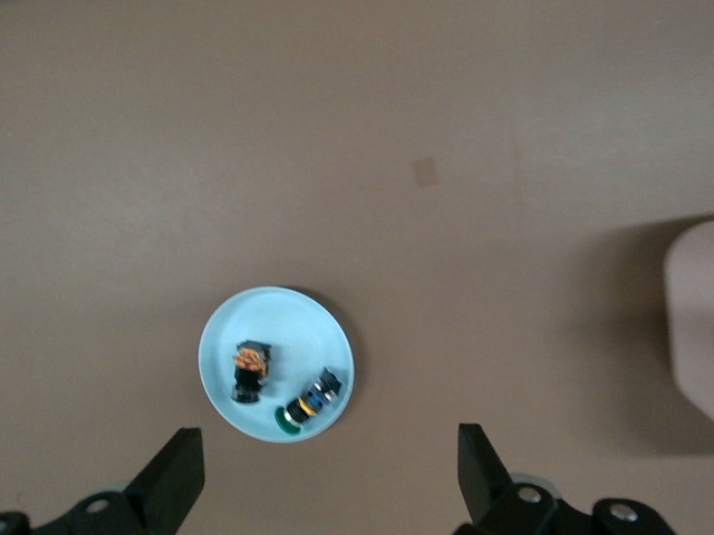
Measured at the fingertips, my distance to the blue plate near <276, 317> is 352 millimetres.
